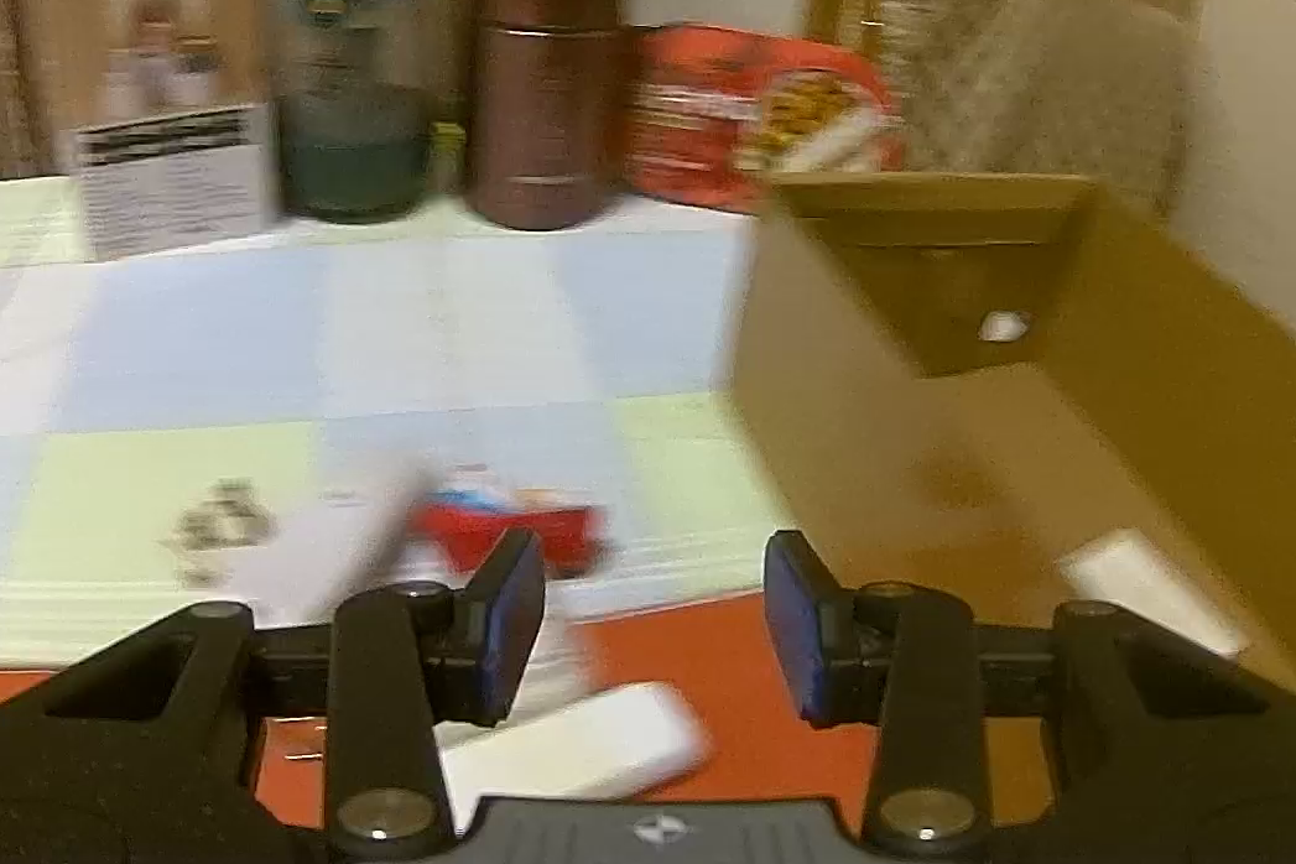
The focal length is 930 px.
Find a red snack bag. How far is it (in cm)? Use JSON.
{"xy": [728, 110], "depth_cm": 64.4}
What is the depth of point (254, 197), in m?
0.553
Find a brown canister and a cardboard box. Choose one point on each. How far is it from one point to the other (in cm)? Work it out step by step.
Brown canister: pixel (548, 83), depth ≈ 57.0 cm
Cardboard box: pixel (157, 94), depth ≈ 48.3 cm
Gap across the image ≈ 23.0 cm
Depth gap = 57.0 - 48.3 = 8.7 cm
Total distance = sqrt(gap across the image^2 + depth gap^2) = sqrt(23.0^2 + 8.7^2) = 24.6 cm
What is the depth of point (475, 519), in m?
0.341
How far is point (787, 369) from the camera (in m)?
0.398
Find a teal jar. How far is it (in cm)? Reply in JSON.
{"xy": [357, 110], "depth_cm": 55.2}
